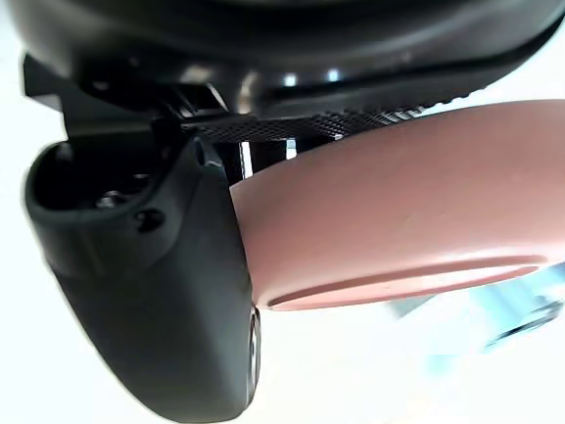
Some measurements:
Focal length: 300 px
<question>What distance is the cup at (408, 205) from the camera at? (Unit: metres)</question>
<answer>Around 0.075m.</answer>
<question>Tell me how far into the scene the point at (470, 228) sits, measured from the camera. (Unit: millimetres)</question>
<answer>About 72mm.</answer>
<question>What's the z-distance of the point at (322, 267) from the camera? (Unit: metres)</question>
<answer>Approximately 0.080m.</answer>
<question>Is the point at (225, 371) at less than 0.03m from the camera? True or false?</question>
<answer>False.</answer>
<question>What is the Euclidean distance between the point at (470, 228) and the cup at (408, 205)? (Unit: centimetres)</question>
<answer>1.6cm or so.</answer>
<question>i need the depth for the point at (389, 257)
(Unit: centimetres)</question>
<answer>The camera is 7.5cm from the point at (389, 257).</answer>
